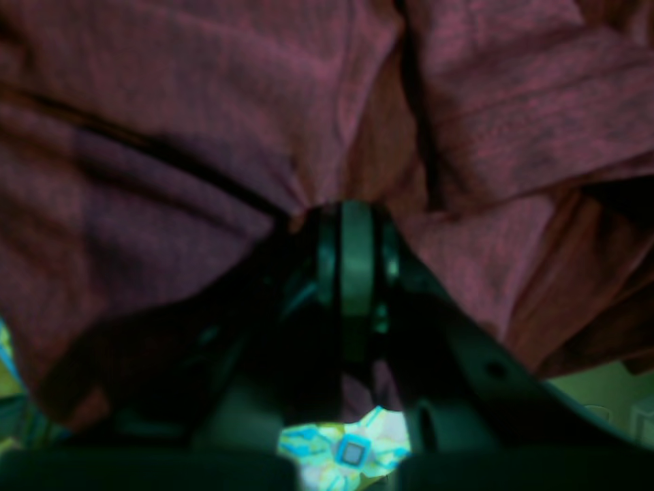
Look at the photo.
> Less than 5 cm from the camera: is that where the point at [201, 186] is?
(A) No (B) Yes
(A)
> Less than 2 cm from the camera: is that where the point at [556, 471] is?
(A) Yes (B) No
(B)
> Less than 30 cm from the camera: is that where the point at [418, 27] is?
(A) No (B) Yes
(B)
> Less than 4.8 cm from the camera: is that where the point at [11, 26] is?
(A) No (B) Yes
(A)
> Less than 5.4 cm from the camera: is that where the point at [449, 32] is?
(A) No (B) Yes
(A)
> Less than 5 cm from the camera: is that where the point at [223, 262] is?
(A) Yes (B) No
(B)
